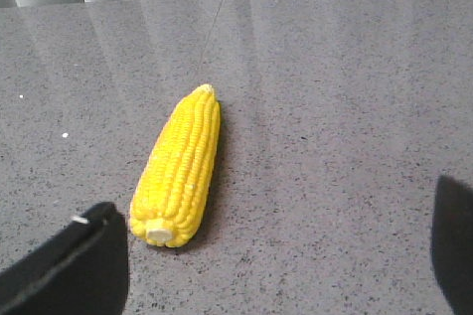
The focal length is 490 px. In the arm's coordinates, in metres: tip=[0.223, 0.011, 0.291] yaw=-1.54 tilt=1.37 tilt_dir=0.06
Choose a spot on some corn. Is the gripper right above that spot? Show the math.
Corn: pixel (169, 200)
Going straight down, the gripper lands: below the image
Error right in the image ≈ -0.092 m
Error up in the image ≈ 0.159 m
Image right, in the arm's axes = (cos(yaw), sin(yaw)) = (cos(-1.54), sin(-1.54)) = (0.031, -1.000)
Image up, in the arm's axes = (-sin(yaw), cos(yaw)) = (1.000, 0.031)
Move = error right × image right + error up × image up = -0.092 × (0.031, -1.000) + 0.159 × (1.000, 0.031) = (0.156, 0.097) m
Goal = tip + move = (0.223, 0.011) + (0.156, 0.097) = (0.379, 0.108) m
Distance to move = √(0.156² + 0.097²) = 0.184 m
Lined up (within 0.02 m)? 0.184 ≥ 0.02, so no
